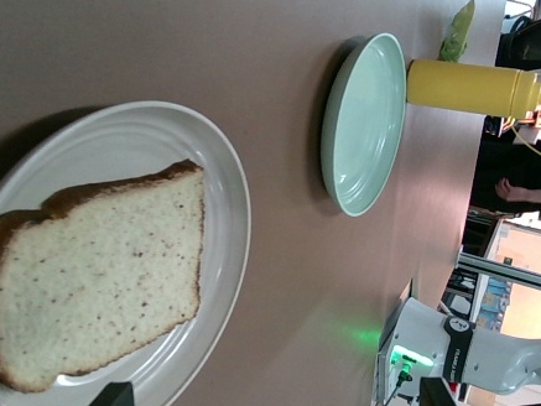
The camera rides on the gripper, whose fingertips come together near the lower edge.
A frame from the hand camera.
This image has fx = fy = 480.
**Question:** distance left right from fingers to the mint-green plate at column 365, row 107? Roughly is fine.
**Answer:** About 7 centimeters to the right, I think.

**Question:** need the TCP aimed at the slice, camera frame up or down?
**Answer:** Up in the wrist-cam view.

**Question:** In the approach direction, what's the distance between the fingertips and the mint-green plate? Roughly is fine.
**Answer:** Something like 40 centimeters.

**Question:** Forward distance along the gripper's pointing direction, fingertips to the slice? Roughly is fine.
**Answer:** Roughly 8 centimeters ahead of the tips.

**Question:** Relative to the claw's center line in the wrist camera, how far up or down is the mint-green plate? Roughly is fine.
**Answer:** You need 14 centimeters up.

